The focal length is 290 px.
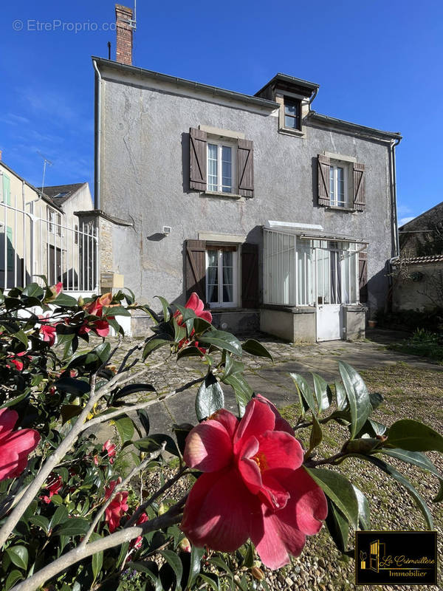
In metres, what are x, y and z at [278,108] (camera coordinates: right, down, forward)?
(1.61, -5.26, 8.20)

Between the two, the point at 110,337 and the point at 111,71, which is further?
the point at 111,71

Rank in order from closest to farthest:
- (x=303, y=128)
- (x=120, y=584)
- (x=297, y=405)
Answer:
(x=120, y=584), (x=297, y=405), (x=303, y=128)

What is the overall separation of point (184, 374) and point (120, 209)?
4.68 meters

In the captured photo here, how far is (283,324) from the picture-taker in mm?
6918

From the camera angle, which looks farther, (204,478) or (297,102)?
(297,102)

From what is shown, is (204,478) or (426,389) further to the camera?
(426,389)

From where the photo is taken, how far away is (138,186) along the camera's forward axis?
275 inches

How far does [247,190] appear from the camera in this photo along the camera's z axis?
7.86m

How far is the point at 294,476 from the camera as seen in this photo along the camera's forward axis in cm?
37

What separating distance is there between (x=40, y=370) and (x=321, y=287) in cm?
705

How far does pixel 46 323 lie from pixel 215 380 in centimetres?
66

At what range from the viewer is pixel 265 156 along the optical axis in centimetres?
810

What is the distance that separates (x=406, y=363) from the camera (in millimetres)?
4945

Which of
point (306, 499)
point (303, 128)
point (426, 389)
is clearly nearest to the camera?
point (306, 499)

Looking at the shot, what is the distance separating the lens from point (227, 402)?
2.93 metres

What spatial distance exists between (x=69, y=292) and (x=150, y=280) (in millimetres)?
2330

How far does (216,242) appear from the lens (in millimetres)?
7652

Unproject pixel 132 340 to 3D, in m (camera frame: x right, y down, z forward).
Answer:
(-1.82, 0.93, 5.96)

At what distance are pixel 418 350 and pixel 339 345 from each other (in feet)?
4.82

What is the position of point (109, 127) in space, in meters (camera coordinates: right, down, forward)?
(-2.58, -3.87, 6.72)

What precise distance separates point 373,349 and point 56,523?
6.44m

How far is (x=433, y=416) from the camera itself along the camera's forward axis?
2.74 metres
